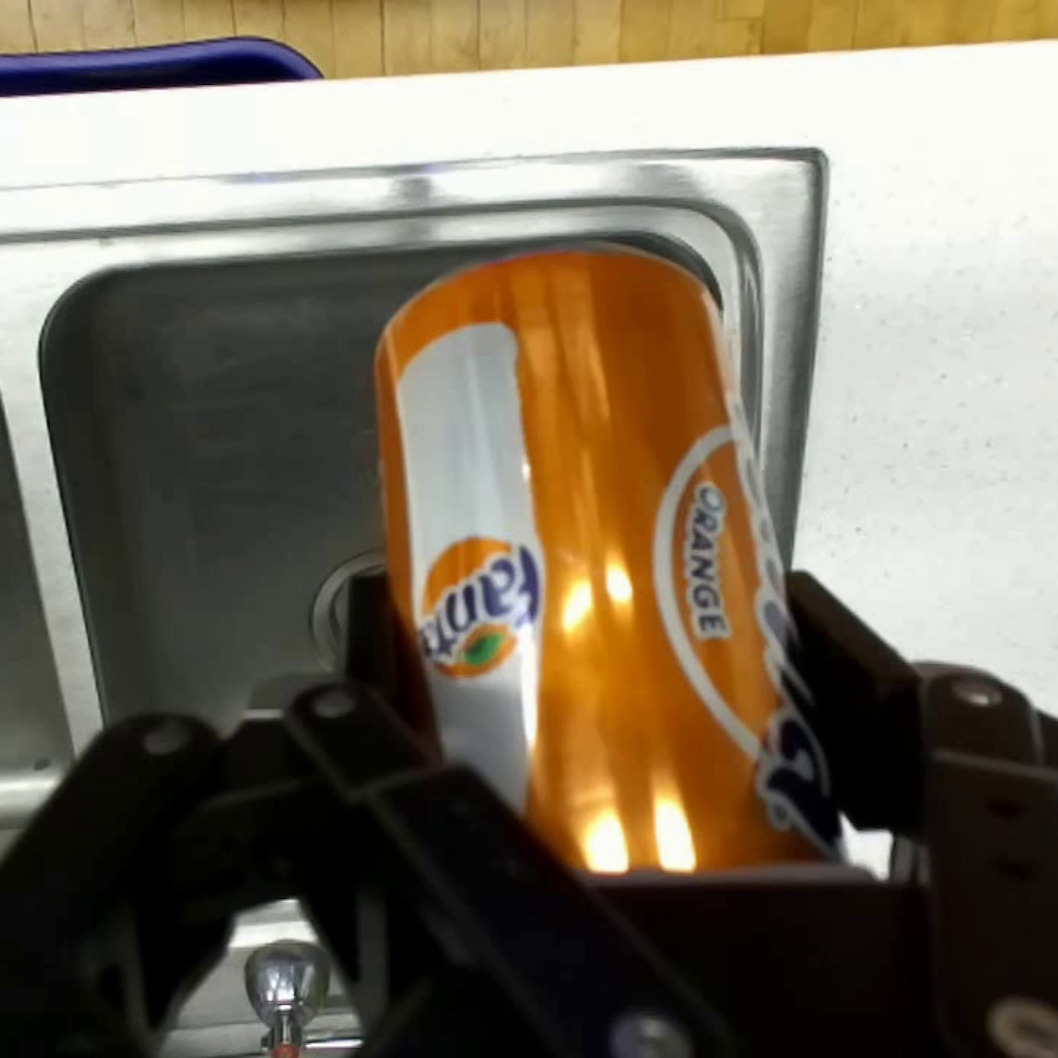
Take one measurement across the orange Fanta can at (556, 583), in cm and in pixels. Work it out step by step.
Actual size ≈ 5.2 cm
Edges: (402, 617), (775, 536)
Size in pixels = √((775 − 402)² + (617 − 536)²) = 382 px
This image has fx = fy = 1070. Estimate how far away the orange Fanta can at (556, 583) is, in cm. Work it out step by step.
Depth = focal length × actual size / size in pixels = 1070 × 5.2 / 382 = 14.6 cm
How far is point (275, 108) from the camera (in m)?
0.505
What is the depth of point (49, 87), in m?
0.826
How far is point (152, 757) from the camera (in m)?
0.115
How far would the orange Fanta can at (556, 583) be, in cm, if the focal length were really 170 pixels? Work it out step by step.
Depth = focal length × actual size / size in pixels = 170 × 5.2 / 382 = 2.3 cm
